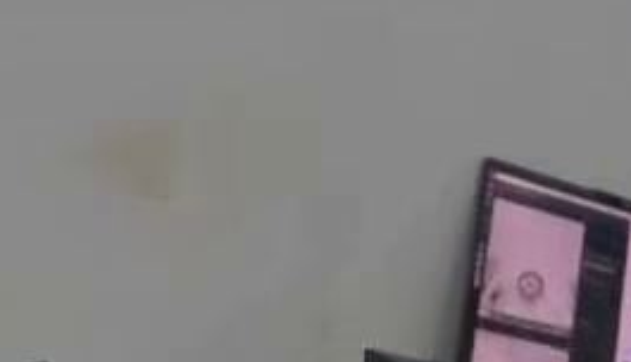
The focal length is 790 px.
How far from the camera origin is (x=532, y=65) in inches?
33.47

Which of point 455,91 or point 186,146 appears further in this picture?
point 455,91

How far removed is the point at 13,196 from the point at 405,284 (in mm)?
386

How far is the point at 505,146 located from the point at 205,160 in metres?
0.316

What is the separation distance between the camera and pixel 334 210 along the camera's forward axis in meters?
0.762

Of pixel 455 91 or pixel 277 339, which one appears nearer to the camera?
pixel 277 339

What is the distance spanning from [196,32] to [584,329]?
485mm

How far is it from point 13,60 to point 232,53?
0.646 feet

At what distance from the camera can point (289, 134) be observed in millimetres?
742

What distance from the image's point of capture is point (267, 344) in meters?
0.737

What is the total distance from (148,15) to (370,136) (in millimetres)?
241

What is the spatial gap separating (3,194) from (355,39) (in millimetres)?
360

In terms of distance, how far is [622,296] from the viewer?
864 millimetres

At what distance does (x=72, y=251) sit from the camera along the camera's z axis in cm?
66.2

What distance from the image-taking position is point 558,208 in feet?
2.783

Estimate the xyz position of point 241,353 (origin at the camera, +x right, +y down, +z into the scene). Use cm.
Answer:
(-7.1, 16.0, 72.7)

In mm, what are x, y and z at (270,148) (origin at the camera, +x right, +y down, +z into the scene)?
(-45, -30, 735)

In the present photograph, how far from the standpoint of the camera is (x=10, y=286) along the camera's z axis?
641 mm

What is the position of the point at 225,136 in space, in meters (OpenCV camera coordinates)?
(-0.085, -0.040, 0.717)

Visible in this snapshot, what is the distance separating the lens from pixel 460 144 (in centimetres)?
81.7
